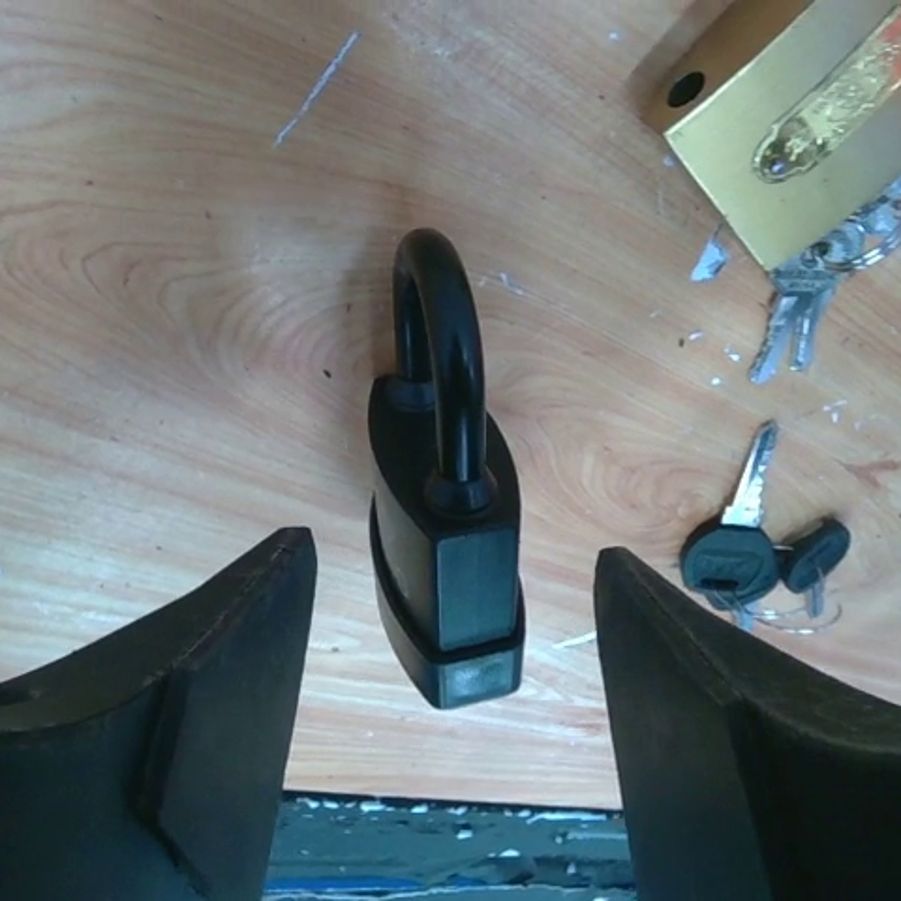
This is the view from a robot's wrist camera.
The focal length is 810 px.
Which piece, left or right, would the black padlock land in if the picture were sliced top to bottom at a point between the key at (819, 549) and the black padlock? Left.
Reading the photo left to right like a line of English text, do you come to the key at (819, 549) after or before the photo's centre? After.
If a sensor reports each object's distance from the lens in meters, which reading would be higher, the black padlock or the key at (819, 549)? The key.
